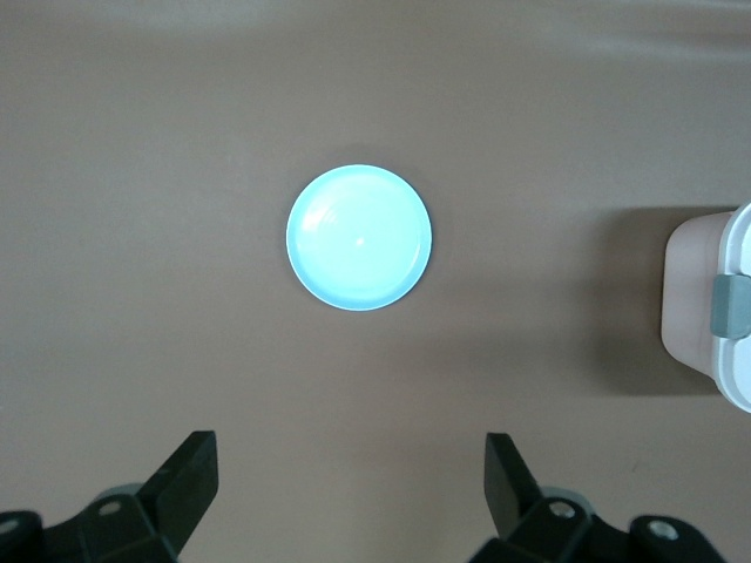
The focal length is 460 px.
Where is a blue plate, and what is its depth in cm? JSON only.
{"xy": [360, 238], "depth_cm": 59.2}
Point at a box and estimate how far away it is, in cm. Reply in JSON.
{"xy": [716, 307], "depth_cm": 46.6}
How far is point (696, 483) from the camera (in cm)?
63.8
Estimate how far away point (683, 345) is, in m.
0.553
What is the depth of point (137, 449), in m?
0.627
